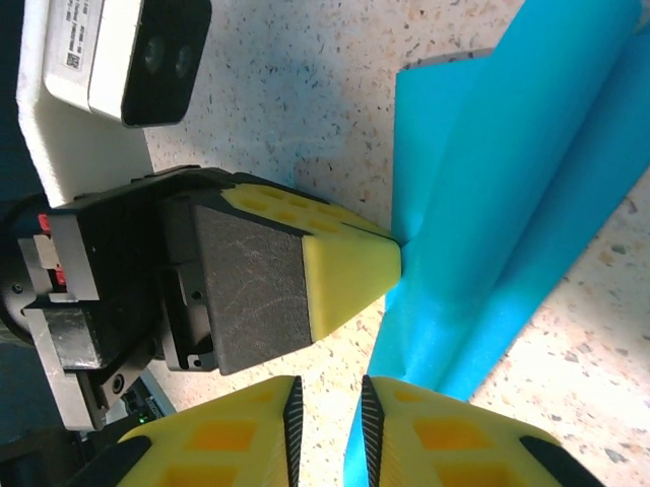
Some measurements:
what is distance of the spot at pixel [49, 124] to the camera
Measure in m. 0.112 m
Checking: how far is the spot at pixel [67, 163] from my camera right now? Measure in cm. 11.7 cm
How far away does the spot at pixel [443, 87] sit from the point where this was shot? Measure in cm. 11.7 cm
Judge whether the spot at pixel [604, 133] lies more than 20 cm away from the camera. No
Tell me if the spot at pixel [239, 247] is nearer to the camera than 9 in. Yes
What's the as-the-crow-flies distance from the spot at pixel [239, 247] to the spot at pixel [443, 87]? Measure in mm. 76 mm
